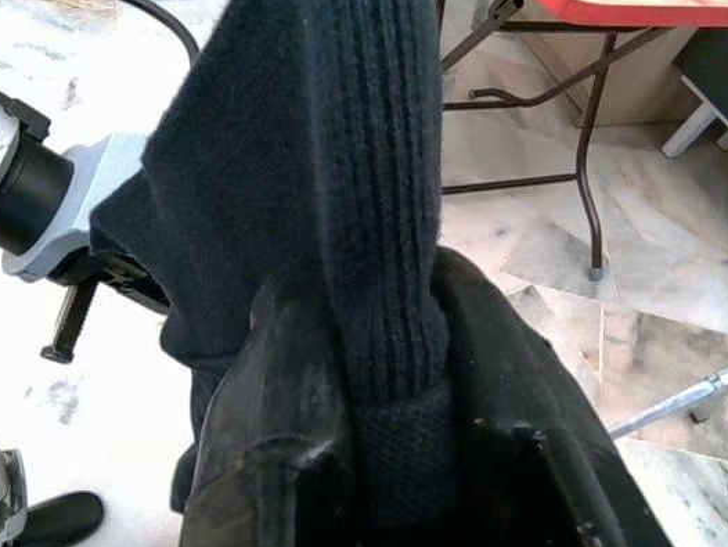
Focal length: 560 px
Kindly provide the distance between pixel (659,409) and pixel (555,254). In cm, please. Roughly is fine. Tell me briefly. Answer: Looks like 48 centimeters.
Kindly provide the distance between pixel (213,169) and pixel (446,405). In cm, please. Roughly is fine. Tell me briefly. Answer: Looks like 7 centimeters.
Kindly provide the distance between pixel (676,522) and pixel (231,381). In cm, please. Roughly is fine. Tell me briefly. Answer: Looks like 118 centimeters.
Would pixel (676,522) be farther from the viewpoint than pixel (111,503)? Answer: yep
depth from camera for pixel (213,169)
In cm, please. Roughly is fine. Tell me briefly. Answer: Approximately 10 centimeters.
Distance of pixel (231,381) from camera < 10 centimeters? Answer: yep
